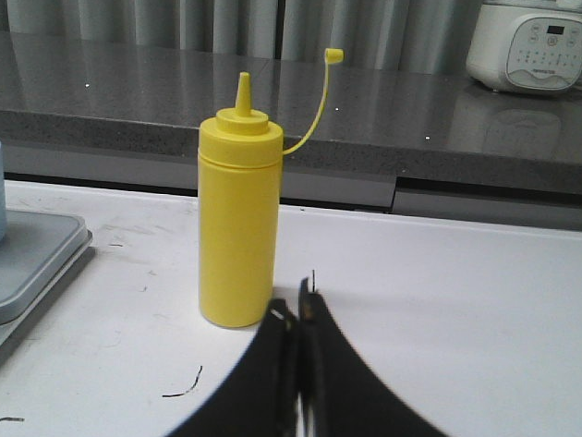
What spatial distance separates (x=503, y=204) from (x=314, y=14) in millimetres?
719

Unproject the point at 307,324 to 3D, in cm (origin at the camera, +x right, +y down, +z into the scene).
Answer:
(0.3, 2.2, 9.6)

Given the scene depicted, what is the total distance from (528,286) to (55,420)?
43.5cm

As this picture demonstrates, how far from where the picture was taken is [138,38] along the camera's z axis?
3.585 ft

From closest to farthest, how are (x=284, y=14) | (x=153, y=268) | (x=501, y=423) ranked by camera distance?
1. (x=501, y=423)
2. (x=153, y=268)
3. (x=284, y=14)

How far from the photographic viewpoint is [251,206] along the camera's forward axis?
326 mm

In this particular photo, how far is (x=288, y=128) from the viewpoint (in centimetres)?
58.1

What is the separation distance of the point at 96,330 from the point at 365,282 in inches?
9.74

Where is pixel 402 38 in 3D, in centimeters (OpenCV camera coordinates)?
(27.0, -43.7, 110.2)

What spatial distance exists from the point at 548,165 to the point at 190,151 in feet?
1.407

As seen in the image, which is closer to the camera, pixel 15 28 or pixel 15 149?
pixel 15 149

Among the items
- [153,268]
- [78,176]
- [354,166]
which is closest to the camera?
[153,268]

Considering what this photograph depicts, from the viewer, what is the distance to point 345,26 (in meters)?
1.074

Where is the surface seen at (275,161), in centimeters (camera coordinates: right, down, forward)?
(-1.1, -4.1, 32.4)

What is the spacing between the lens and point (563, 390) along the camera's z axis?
0.348 m

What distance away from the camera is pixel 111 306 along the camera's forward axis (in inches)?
15.36

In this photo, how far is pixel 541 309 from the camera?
0.440 meters

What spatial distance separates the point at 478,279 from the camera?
47.8cm

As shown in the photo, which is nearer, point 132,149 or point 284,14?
point 132,149

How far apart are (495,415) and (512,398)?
0.025 metres

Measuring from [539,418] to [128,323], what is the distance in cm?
31.3

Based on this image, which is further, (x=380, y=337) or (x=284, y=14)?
(x=284, y=14)

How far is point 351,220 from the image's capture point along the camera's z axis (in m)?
0.572
